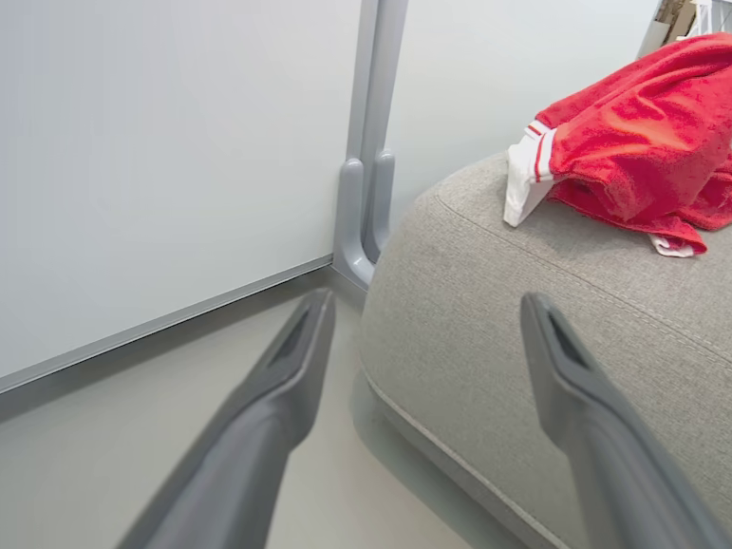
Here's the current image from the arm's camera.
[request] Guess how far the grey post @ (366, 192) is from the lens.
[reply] 745 mm.
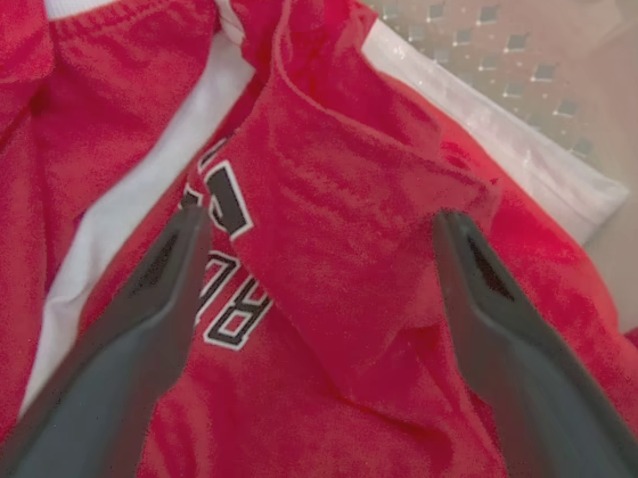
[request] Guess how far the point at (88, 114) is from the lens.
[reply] 148 mm.
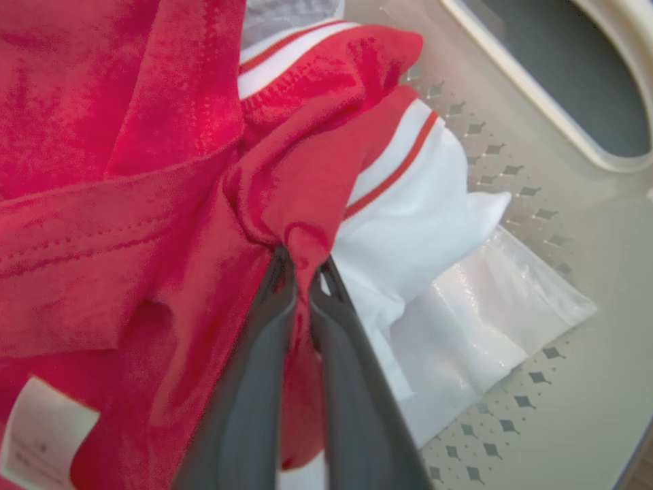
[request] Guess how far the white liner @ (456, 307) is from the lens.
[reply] 186 mm.
